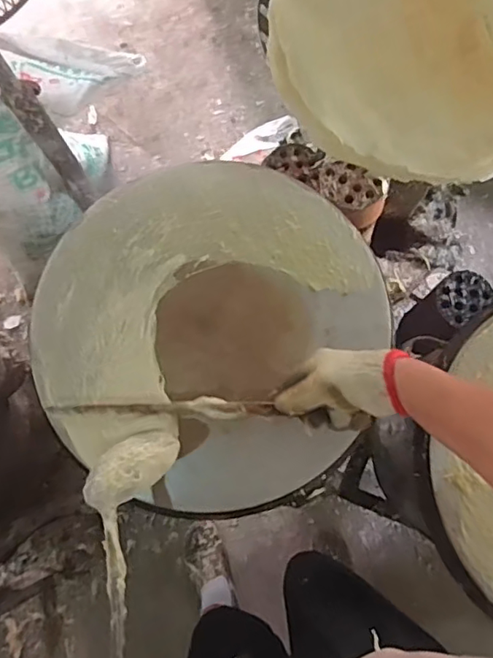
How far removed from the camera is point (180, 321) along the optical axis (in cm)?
61.3

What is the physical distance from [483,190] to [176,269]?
1161 millimetres

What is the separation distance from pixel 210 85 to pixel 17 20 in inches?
21.53

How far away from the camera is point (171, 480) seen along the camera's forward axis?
576 mm

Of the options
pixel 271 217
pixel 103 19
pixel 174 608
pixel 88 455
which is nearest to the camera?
pixel 88 455

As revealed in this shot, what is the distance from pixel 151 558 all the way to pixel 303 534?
36.6 centimetres

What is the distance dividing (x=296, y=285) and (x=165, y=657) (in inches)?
42.76

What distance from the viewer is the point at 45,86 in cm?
103.1

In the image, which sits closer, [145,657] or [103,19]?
[145,657]

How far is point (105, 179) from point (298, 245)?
893 mm

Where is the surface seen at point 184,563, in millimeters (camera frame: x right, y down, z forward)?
(-138, 536, 1286)

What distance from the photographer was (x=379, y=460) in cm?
104.5

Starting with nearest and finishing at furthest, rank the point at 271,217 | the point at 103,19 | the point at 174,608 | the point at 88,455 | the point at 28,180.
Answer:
1. the point at 88,455
2. the point at 271,217
3. the point at 28,180
4. the point at 174,608
5. the point at 103,19

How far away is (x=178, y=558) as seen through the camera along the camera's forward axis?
1317 millimetres

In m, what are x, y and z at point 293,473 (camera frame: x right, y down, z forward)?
(0.051, 0.153, 0.585)

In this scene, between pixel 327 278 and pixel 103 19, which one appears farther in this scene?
pixel 103 19

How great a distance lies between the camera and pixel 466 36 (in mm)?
654

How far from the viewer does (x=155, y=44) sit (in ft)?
5.27

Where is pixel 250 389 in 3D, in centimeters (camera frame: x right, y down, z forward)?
(0.6, 6.5, 59.3)

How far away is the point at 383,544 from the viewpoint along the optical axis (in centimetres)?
131.1

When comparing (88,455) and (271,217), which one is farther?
(271,217)

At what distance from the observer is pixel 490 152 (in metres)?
0.62

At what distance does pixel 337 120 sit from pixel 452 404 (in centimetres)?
35.7
